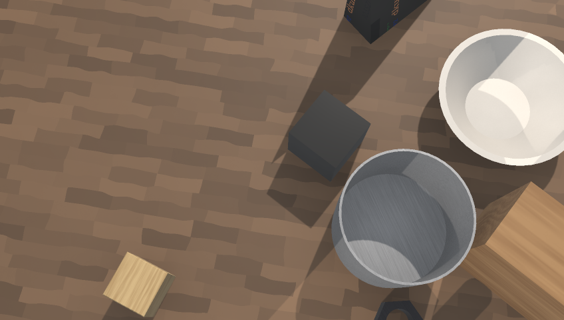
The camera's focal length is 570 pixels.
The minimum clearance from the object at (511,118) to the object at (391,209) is 3.0 cm.
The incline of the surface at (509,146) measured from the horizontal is 49 degrees.
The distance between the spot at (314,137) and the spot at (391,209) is 6.9 cm.
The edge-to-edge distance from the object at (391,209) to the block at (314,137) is 1.1 cm.
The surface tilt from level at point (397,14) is 78 degrees.
